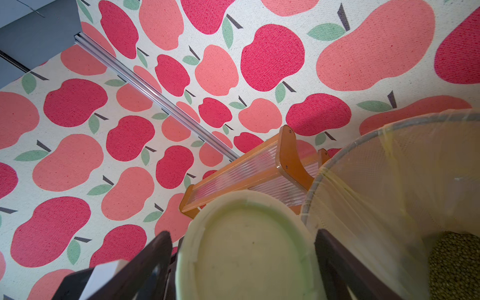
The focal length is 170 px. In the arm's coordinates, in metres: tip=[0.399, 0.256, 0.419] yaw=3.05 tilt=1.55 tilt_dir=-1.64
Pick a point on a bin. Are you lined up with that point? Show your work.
Bin: at (364, 140)
Where the gripper would land if it went straight down: (242, 240)
Offset right in the image ~ 0.103 m
Offset up in the image ~ 0.147 m
Image right, in the arm's axes = (cos(yaw), sin(yaw)) = (cos(3.05), sin(3.05)) = (-0.996, 0.091)
Image up, in the arm's axes = (-sin(yaw), cos(yaw)) = (-0.091, -0.996)
Move = offset right * image right + offset up * image up = 0.103 * (-0.996, 0.091) + 0.147 * (-0.091, -0.996) = (-0.116, -0.137) m
Goal = tip + move = (0.399, 0.256) + (-0.116, -0.137) = (0.283, 0.119) m
Length of the move = sqrt((-0.116)**2 + (-0.137)**2) = 0.180 m
Lined up (within 0.02 m)? 0.180 >= 0.02, so no
